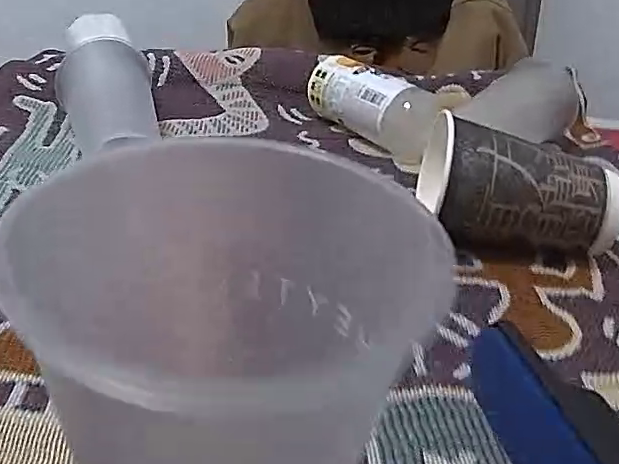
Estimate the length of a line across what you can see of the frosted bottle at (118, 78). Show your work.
Actual size ≈ 8.5 cm
Endpoints: (57, 93), (151, 71)
Size in pixels = √((151 − 57)² + (93 − 71)²) = 97 px
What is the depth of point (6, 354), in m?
0.28
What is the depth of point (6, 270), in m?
0.11
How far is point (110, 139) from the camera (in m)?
0.42
